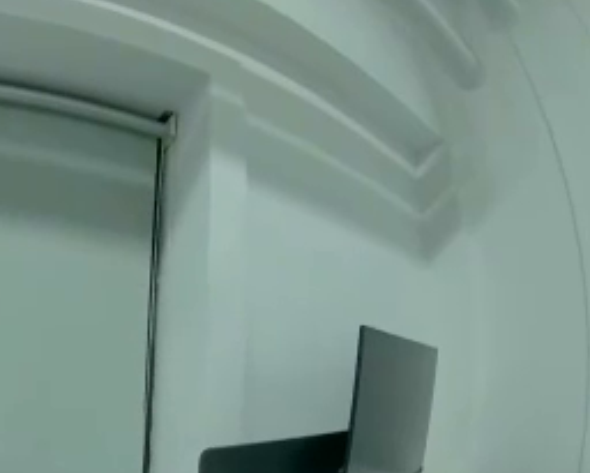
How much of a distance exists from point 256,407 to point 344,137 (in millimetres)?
862

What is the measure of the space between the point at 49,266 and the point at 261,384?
0.520 metres

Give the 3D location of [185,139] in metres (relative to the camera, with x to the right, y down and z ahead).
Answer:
(-0.250, -0.243, 0.843)

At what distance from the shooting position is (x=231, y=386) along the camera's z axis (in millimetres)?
605

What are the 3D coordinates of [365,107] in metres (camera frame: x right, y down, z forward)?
(0.245, -0.437, 1.270)

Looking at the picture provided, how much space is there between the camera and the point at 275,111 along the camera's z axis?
0.962 metres

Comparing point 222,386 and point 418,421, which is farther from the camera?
point 418,421

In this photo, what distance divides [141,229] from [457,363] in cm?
114.2

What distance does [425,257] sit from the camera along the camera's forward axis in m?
1.403

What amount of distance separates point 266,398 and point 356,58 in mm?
1005

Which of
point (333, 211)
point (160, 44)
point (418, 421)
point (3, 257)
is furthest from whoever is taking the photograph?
point (333, 211)

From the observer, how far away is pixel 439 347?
4.186 feet

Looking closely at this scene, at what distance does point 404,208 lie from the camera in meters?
1.357

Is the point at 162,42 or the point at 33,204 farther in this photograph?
the point at 162,42

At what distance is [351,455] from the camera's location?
46.5 cm

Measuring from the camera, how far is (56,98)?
69.7cm

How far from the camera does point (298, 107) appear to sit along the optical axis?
104.2cm

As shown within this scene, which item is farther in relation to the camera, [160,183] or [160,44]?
[160,183]

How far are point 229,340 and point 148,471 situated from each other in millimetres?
388

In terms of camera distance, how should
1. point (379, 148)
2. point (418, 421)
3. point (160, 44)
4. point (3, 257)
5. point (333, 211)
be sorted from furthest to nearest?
point (379, 148) > point (333, 211) > point (418, 421) > point (160, 44) > point (3, 257)

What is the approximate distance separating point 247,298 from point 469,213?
1.029 m

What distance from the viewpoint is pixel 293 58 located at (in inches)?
41.26

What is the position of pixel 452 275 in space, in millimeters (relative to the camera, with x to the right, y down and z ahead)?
(588, 120, 1341)
